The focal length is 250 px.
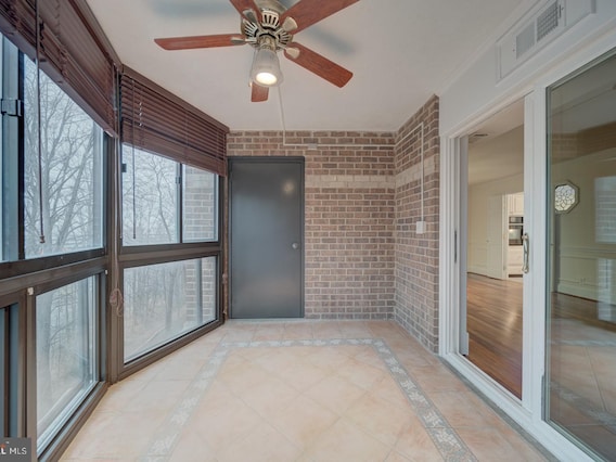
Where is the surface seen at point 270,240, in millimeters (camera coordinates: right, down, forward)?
(-494, 120, 3241)

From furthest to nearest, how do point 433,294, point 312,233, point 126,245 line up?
1. point 312,233
2. point 433,294
3. point 126,245

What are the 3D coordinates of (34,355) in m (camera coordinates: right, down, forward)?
(-1.31, 0.59, 1.16)

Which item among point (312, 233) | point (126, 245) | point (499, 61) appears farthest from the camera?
point (312, 233)

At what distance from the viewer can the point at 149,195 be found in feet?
7.31

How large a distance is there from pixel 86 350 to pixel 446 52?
337cm

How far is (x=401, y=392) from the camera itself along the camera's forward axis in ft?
5.95

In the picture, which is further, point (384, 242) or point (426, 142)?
point (384, 242)

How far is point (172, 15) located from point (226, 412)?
98.9 inches

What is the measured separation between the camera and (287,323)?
3101 millimetres

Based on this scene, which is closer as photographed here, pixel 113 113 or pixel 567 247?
pixel 567 247

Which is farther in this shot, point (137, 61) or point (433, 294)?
point (433, 294)

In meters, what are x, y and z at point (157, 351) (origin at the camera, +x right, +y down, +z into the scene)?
(-1.36, 1.10, 2.22)

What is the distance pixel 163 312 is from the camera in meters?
2.38

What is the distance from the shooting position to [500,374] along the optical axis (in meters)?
2.00

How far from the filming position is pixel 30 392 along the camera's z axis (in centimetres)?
114

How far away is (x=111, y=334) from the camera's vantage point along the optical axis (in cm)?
186

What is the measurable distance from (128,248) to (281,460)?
5.99 feet

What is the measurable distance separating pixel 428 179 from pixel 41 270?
2946mm

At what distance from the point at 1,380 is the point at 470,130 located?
3.32 m

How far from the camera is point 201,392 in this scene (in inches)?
70.5

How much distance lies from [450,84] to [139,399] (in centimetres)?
349

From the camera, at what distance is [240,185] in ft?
10.6
